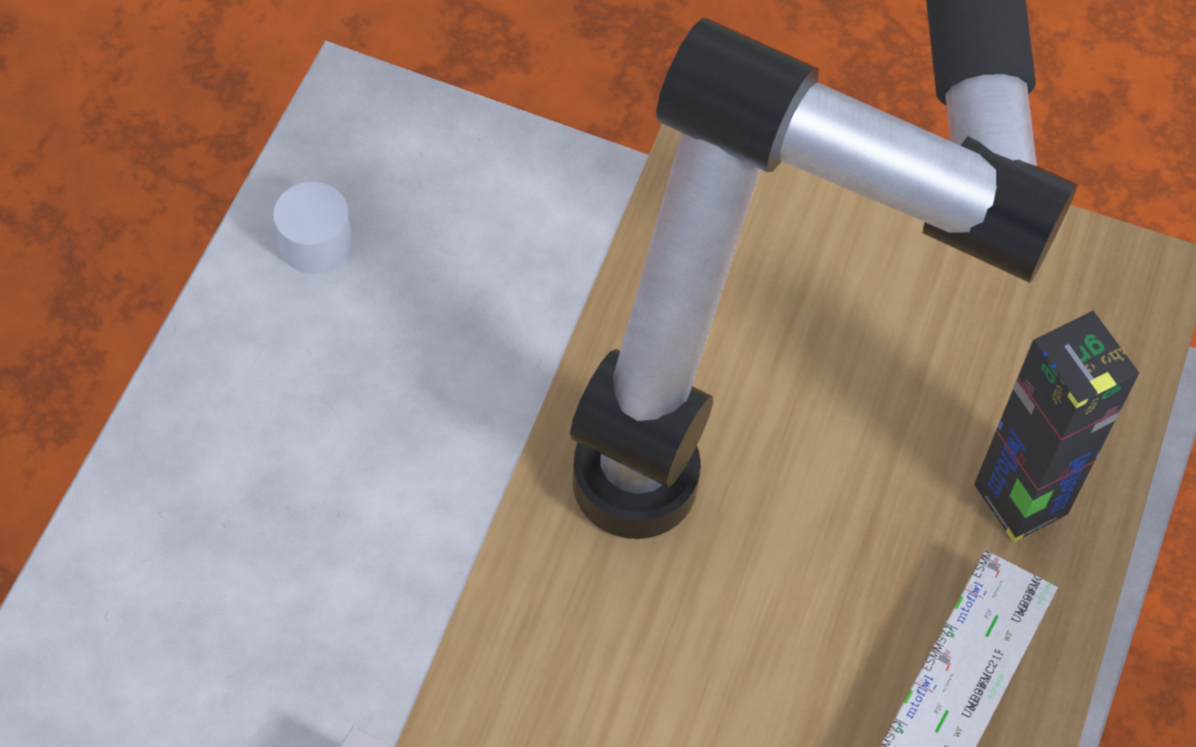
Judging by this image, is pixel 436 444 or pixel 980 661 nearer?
pixel 980 661

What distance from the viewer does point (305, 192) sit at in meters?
1.475

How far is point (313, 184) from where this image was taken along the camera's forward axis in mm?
1478

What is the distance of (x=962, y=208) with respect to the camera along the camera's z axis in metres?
1.214

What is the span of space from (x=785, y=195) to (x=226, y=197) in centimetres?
116.3

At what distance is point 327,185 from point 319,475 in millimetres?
193

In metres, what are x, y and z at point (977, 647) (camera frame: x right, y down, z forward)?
(0.221, 0.160, 1.338)

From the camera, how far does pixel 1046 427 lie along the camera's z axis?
129.8 centimetres

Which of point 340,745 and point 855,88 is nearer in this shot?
point 340,745

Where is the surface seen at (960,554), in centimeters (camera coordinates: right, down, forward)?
(22.2, 11.1, 140.7)

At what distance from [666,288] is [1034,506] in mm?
284

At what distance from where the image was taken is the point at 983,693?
4.346ft

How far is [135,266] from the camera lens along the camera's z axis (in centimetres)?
250.9

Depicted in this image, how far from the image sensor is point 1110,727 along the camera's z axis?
2.292 meters

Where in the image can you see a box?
(1054, 425)

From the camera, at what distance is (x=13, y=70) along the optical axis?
2.627 m

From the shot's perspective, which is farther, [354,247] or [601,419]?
[354,247]

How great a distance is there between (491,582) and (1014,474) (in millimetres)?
320
